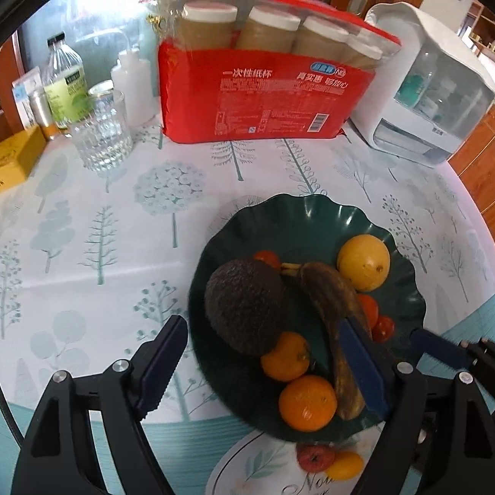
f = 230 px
For grasp planning: is the width of the dark avocado at pixel column 243, row 293 more than 10 centimetres? (Y/N)
N
Taking the white appliance at pixel column 425, row 100 as the fixed target, in which direction, right or left, must the small round dark-red fruit at pixel column 317, row 452 travel within the frame?
right
Image-space vertical direction needed to move the dark avocado at pixel column 243, row 293 onto the white appliance at pixel column 425, row 100: up or down?
up
Seen from the camera, does the dark green wavy plate at pixel column 304, row 229 have to move closer or farther to get over to the dark avocado at pixel column 243, row 293?
closer
